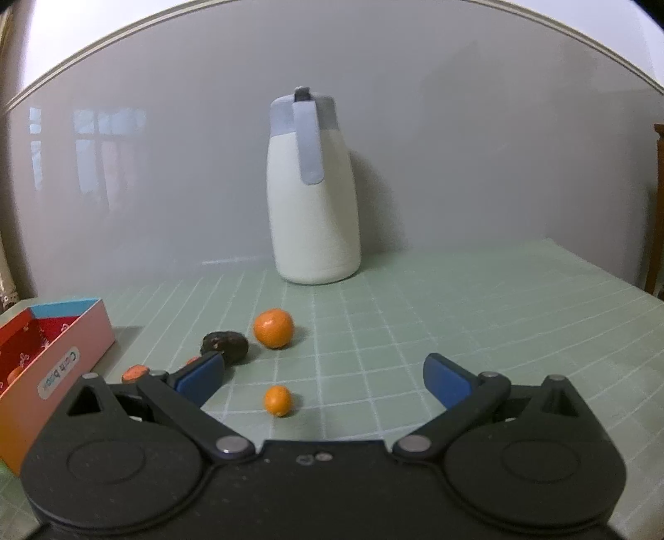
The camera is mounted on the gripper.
If one were laid flat on top of the other, which could end up completely hidden from above, the white jug or the orange fruit near [273, 327]? the orange fruit
Someone mistakenly called the smaller of these two the bigger one. Which did they call bigger, the white jug or the orange fruit near [273, 327]? the orange fruit
